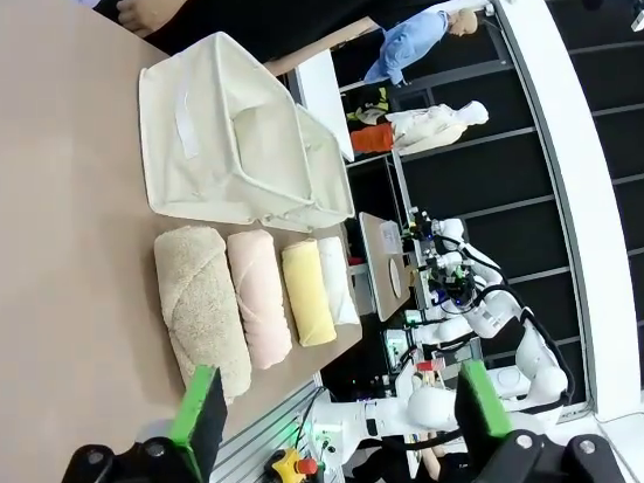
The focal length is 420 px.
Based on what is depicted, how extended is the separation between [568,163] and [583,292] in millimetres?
1261

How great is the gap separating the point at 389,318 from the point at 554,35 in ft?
11.498

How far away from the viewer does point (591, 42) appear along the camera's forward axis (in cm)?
348.2

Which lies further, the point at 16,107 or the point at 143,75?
the point at 143,75

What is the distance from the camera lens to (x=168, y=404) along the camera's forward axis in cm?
45.9

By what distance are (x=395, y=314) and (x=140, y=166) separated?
2.154 meters

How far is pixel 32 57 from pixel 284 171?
1.555ft

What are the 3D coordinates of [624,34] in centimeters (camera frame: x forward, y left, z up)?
(334.1, -320.8, 226.0)

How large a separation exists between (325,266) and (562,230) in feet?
11.831

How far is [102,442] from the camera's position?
351mm

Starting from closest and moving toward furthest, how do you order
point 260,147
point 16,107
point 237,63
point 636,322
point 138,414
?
1. point 16,107
2. point 138,414
3. point 237,63
4. point 260,147
5. point 636,322

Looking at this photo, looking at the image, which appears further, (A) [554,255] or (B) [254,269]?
(A) [554,255]

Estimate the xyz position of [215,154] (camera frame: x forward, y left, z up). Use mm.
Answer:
(490, 127, 103)

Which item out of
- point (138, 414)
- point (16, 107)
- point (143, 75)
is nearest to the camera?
point (16, 107)

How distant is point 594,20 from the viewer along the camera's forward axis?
11.335 ft

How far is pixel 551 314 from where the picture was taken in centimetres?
378.9

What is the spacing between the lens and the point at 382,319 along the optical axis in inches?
84.41

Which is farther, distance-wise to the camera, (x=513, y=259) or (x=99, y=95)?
(x=513, y=259)

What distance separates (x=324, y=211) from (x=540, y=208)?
12.176 ft

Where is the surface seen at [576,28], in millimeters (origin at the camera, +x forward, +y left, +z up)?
(3529, -2660, 2279)

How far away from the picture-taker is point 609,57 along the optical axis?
3426 millimetres

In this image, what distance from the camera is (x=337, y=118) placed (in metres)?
1.699

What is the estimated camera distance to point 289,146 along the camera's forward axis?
753 mm
